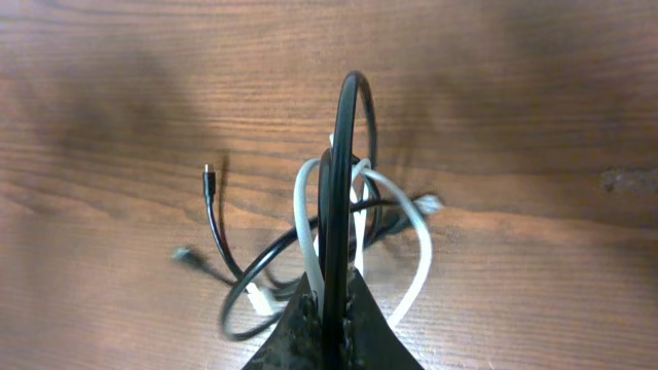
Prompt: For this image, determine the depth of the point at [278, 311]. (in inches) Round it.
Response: 10 in

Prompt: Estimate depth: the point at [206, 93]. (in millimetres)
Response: 296 mm

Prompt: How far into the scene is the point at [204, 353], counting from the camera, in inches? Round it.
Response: 10 in

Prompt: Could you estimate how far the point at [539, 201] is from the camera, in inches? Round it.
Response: 9 in

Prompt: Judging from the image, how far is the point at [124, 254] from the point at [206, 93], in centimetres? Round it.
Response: 16 cm

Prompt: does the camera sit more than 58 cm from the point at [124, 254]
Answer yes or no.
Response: no

